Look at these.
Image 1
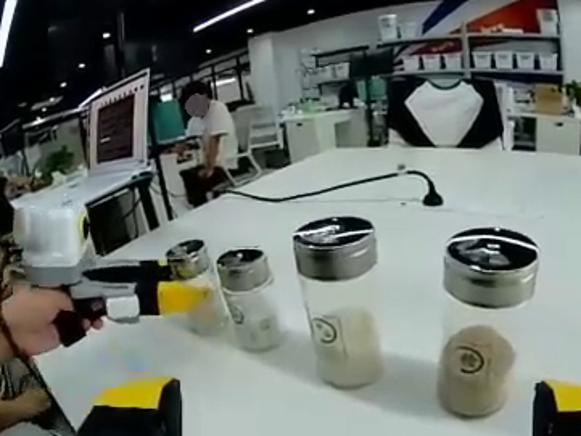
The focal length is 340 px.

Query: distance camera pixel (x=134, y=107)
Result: 75.3 cm
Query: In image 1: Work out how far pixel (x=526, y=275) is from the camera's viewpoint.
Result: 13.4 cm
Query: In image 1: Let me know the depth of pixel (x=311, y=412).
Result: 21.8 cm
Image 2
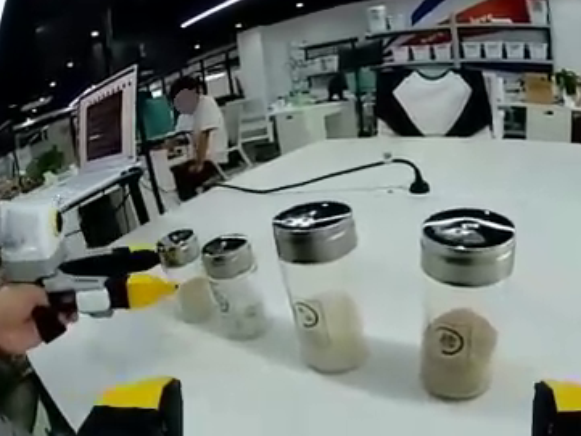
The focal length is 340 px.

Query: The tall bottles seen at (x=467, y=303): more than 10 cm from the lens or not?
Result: yep
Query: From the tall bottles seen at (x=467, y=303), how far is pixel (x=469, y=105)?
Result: 125.1 cm
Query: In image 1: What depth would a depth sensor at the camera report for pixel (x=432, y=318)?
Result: 28.8 cm
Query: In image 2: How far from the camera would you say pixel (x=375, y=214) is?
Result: 51.5 cm
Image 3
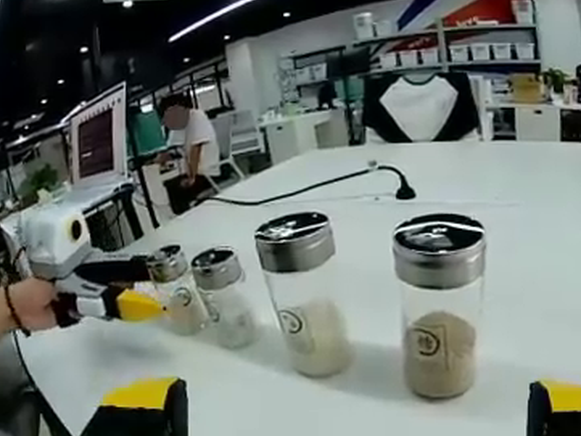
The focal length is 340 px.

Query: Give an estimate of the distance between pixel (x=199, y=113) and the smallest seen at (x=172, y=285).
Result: 233.5 cm
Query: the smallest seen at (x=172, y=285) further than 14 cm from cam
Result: yep
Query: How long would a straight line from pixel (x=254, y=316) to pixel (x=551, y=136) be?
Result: 279.2 cm
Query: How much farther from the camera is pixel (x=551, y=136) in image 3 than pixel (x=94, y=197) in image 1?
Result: 141.1 cm
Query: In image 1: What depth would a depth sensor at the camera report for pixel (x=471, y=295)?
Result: 14.8 cm
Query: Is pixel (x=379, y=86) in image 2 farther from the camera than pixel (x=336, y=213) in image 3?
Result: yep
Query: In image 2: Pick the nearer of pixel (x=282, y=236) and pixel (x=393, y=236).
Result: pixel (x=282, y=236)
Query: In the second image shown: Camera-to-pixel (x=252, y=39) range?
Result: 575.9 cm
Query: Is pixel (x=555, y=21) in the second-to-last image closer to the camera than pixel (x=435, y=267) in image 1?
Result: nope
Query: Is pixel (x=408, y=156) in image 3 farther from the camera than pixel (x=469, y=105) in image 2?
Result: nope
